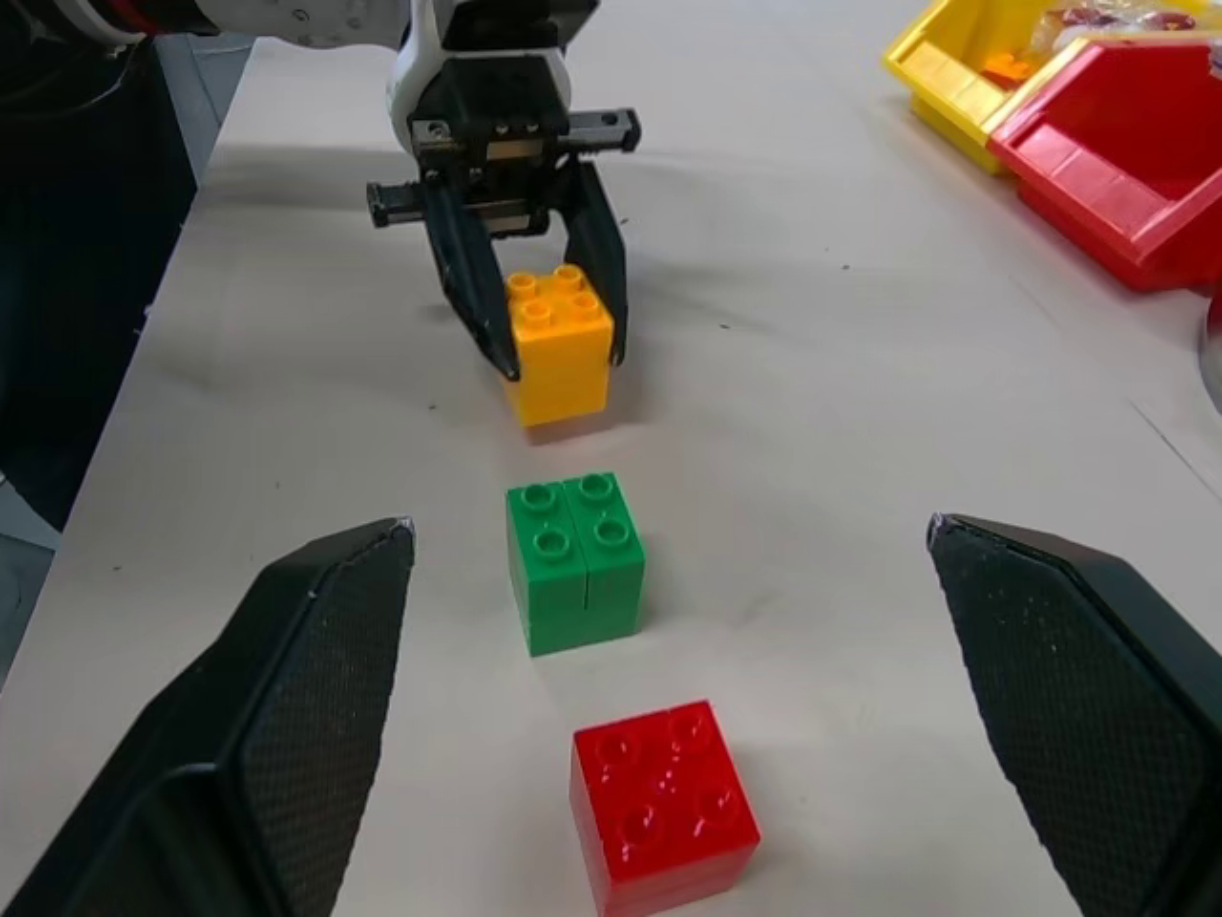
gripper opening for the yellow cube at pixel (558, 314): 1.1 inches
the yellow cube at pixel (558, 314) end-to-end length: 2.0 inches
